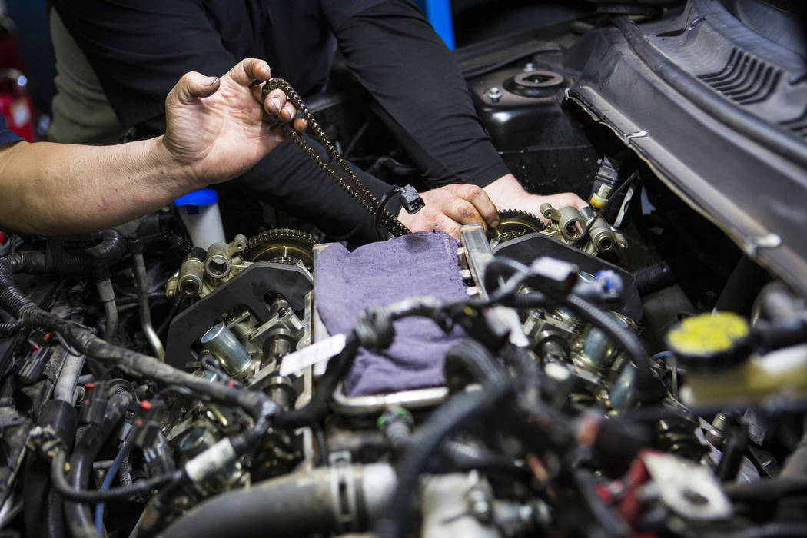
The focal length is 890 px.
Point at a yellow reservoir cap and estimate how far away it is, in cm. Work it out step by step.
Pixel: (709, 334)
Edge pixels: (667, 341), (748, 327)
Size in pixels = √((748 − 667)² + (341 − 327)²) = 82 px
True size ≈ 6.5 cm
Depth = focal length × true size ÷ size in pixels = 890 × 6.5 ÷ 82 = 70.5 cm
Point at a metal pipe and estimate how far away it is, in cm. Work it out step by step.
Pixel: (145, 306)
Edge pixels: (134, 253), (163, 361)
Size in pixels = √((163 − 134)² + (361 − 253)²) = 112 px
True size ≈ 14.3 cm
Depth = focal length × true size ÷ size in pixels = 890 × 14.3 ÷ 112 = 113.6 cm
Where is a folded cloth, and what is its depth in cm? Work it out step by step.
Pixel: (386, 287)
Edge pixels: (388, 241), (396, 391)
Size in pixels = √((396 − 388)² + (391 − 241)²) = 150 px
True size ≈ 15.2 cm
Depth = focal length × true size ÷ size in pixels = 890 × 15.2 ÷ 150 = 90.2 cm
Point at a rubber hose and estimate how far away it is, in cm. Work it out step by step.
Pixel: (73, 259)
Edge pixels: (11, 268), (125, 247)
Size in pixels = √((125 − 11)² + (268 − 247)²) = 116 px
True size ≈ 14.1 cm
Depth = focal length × true size ÷ size in pixels = 890 × 14.1 ÷ 116 = 108.2 cm
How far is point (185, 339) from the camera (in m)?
1.03
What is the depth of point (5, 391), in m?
0.91
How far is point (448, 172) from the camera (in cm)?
132.4
